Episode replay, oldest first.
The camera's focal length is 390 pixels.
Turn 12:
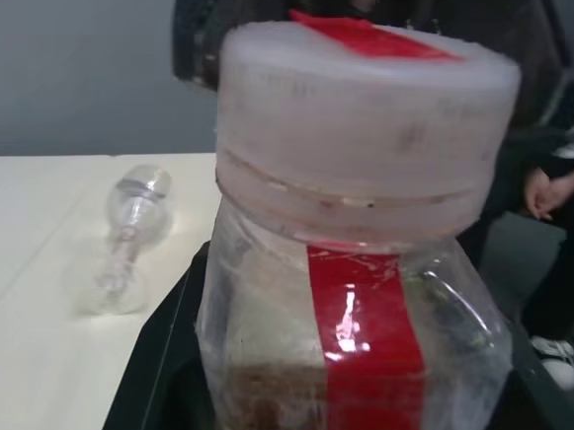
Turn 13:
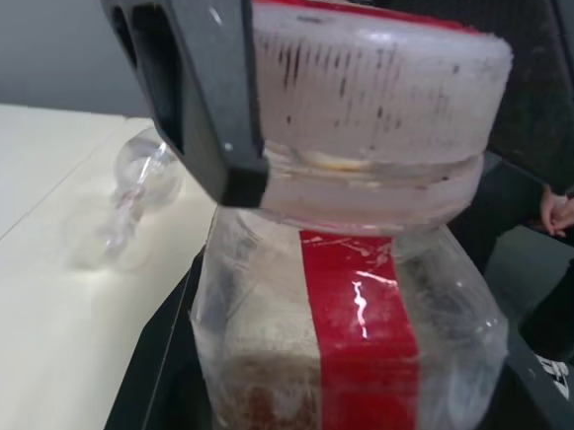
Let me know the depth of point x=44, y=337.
0.265 m

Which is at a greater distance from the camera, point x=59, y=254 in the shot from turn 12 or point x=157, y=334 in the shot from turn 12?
point x=59, y=254 in the shot from turn 12

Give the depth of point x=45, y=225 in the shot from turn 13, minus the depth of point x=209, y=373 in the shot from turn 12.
0.298 m

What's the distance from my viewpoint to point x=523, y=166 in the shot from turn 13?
0.067 m

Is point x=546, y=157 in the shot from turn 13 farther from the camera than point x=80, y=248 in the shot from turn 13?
no

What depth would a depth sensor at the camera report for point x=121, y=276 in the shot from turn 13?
0.318 m

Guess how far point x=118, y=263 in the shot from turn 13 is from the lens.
0.328 m

